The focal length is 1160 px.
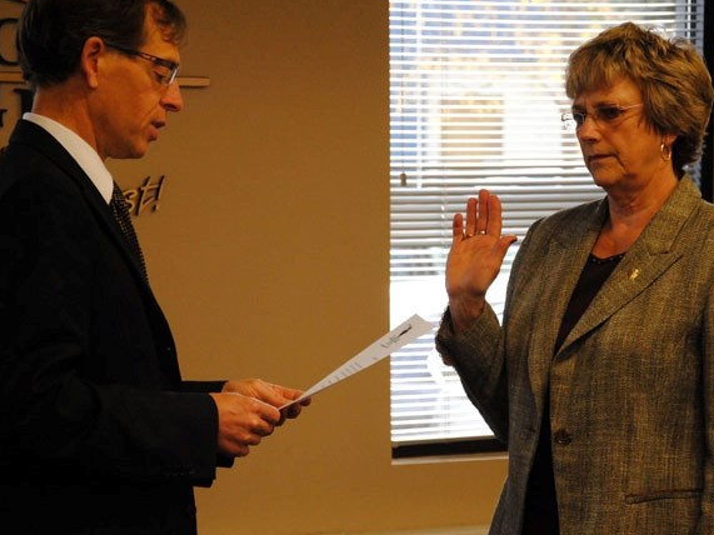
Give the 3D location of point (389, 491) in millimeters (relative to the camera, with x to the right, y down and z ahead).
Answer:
(108, 747, 3849)

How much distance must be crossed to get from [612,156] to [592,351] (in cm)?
37

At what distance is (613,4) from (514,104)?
516 mm

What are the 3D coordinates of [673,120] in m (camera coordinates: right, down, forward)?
(0.58, -0.27, 2.12)

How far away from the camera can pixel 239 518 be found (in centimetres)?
371

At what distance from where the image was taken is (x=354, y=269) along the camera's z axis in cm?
376

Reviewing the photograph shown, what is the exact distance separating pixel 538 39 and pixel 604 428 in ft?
7.67

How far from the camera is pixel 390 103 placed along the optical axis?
12.9ft

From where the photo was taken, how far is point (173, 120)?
3587 millimetres

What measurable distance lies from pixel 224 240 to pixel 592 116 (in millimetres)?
1741

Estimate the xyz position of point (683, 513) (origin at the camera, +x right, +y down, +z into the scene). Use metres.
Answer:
(0.55, 0.42, 1.96)

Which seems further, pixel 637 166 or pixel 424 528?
pixel 424 528

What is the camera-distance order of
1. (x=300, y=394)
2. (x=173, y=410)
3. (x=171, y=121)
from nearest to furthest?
(x=173, y=410)
(x=300, y=394)
(x=171, y=121)

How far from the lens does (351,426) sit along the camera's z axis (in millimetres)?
3793

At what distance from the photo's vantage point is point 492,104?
4.03m

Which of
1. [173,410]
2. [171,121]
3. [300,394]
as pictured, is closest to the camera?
[173,410]

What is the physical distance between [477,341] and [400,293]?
171cm

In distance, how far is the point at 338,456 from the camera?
12.4 ft

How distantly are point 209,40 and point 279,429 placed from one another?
4.10ft

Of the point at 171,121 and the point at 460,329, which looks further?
the point at 171,121

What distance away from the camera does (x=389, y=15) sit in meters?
3.85

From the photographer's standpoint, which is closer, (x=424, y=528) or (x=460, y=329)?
(x=460, y=329)

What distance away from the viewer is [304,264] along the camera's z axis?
372 cm
